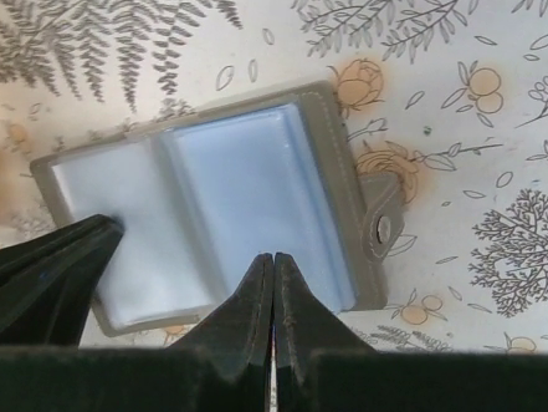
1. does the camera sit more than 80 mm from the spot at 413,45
yes
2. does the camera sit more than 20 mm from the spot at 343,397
yes
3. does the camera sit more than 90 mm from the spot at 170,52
yes
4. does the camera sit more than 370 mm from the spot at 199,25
no
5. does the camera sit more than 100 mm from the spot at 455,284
yes
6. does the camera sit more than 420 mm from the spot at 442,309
no
